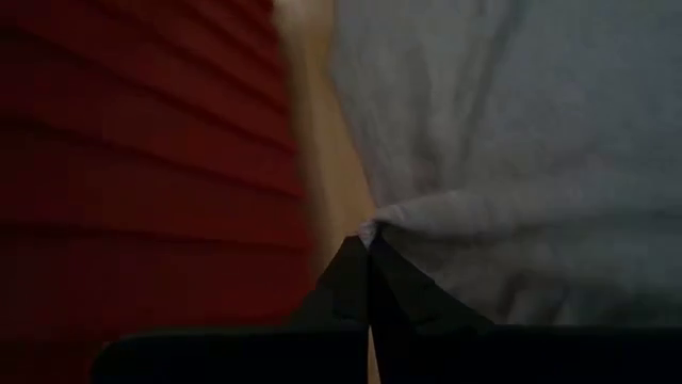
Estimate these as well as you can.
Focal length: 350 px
- Compare the depth of the spot at pixel 610,294 and the spot at pixel 429,150; which is closer to the camera?
= spot at pixel 610,294
- Taking depth into account, what's the distance between the spot at pixel 520,73 and the spot at pixel 429,150 (inches)? Just the number.
= 2.6
- What's farther from the viewpoint: the spot at pixel 470,31 or the spot at pixel 663,42?
= spot at pixel 470,31
- In this picture, how far from the camera is the spot at pixel 595,297 (inches)? Just the number.
= 6.3
